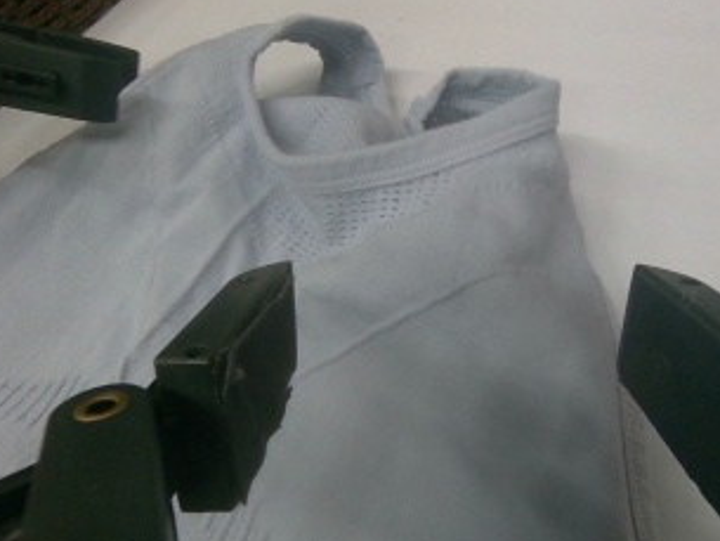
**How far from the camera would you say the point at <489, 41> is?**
It's 27.2 centimeters away.

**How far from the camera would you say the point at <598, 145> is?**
It's 21.4 centimeters away.

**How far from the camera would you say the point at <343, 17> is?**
It's 32.5 centimeters away.

